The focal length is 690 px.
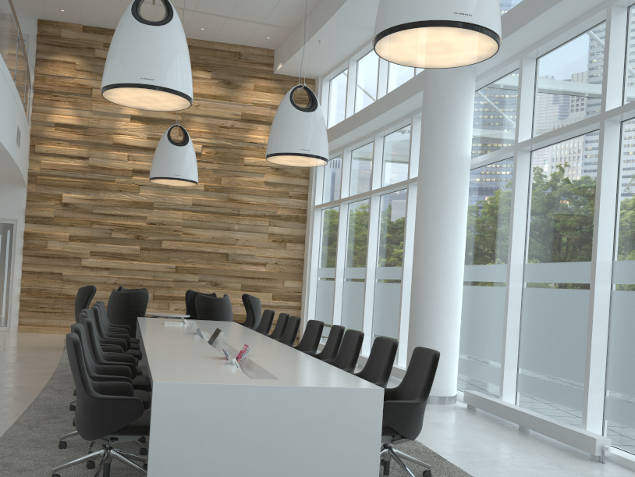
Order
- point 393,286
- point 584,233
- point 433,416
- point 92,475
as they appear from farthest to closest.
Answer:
point 393,286, point 433,416, point 584,233, point 92,475

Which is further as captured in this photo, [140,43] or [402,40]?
[140,43]

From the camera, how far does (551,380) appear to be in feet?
24.4

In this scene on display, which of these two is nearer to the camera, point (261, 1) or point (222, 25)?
point (261, 1)

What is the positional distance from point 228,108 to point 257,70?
1107mm

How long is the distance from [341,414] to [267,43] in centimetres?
1252

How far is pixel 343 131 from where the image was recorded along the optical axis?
13.4 m

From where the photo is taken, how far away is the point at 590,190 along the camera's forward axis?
7.12 m

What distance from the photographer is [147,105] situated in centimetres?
696

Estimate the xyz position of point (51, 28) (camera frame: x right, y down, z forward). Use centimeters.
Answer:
(-572, -449, 1493)

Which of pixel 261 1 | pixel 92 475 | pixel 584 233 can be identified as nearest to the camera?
pixel 92 475

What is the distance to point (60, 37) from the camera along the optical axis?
14.9 meters

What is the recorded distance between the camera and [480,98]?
9649mm

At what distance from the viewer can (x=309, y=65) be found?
15258 mm

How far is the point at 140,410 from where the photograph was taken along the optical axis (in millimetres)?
4233

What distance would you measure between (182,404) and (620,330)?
4275 millimetres

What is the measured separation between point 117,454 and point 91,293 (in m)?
7.79

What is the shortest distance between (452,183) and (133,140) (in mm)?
8674

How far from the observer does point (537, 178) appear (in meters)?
8.11

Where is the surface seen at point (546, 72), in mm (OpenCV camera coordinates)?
(2606, -1886, 8129)

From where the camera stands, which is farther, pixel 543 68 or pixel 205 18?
pixel 205 18

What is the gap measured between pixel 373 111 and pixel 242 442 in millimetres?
8625

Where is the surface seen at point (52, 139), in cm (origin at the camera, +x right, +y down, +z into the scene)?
(-569, -213, 1482)
